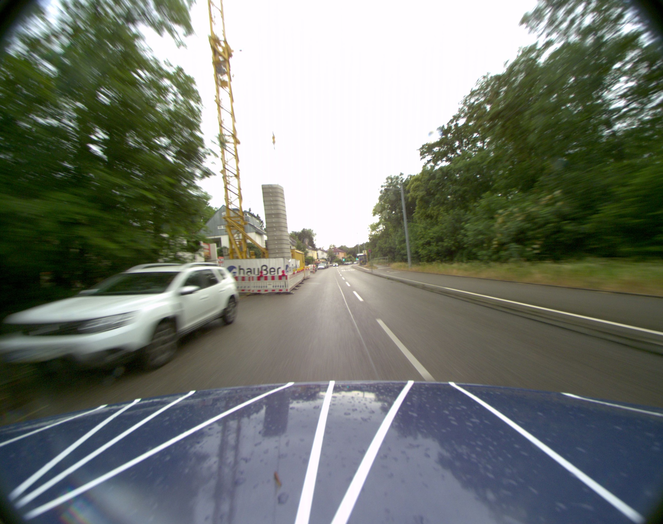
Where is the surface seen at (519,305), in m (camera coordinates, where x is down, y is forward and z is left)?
(1.14, 6.55, -5.26)

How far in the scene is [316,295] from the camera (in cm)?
1189

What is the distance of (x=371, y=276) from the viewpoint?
2304 cm

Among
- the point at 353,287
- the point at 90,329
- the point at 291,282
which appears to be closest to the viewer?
the point at 90,329

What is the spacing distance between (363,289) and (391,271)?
42.4 feet

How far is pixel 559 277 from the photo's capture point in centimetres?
821

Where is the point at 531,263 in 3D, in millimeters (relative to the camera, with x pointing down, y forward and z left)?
(-44, 11203, -9573)

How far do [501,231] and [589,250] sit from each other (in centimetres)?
348

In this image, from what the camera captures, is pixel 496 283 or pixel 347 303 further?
pixel 496 283

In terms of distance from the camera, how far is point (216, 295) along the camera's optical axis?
5665 mm

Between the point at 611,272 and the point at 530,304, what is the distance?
2807mm

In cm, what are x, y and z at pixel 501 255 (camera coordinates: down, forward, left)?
(-51, 1270, -918)

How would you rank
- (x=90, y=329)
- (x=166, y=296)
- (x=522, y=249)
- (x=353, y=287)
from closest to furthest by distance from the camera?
(x=90, y=329)
(x=166, y=296)
(x=522, y=249)
(x=353, y=287)

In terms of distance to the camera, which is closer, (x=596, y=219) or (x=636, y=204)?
(x=636, y=204)

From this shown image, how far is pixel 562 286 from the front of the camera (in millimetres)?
7777

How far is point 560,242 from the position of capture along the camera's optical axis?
9.88 m

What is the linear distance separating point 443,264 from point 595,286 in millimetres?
10543

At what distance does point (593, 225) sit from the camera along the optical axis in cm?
855

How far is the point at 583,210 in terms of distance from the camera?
32.3 ft

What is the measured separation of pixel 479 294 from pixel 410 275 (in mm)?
9891

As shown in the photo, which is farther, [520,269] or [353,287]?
[353,287]

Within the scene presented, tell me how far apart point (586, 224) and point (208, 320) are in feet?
46.3

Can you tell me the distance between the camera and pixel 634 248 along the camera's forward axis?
799cm
